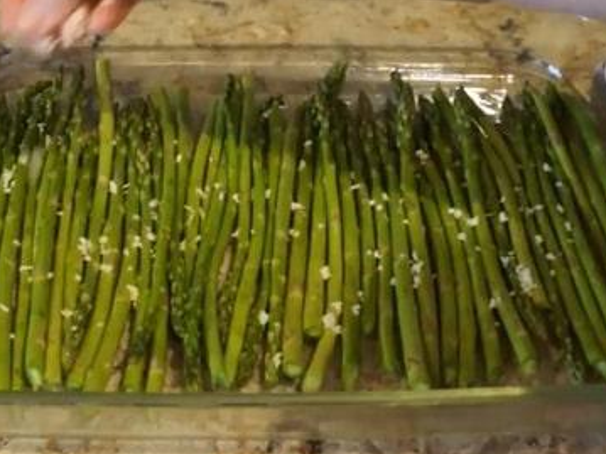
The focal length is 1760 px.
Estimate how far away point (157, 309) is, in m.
0.668
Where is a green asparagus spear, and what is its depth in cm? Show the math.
Location: (417, 228)
Edge pixels: (394, 73), (438, 380)
Apparent size = sqrt((438 - 394)**2 + (380 - 73)**2) = 310 px
True size ~ 12.3 cm
Depth = focal length * true size / apparent size = 1760 * 12.3 / 310 = 69.8 cm
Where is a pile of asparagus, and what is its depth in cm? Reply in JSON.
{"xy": [264, 242], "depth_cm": 69.5}
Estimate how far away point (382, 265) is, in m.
0.688
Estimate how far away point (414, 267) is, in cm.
68.7
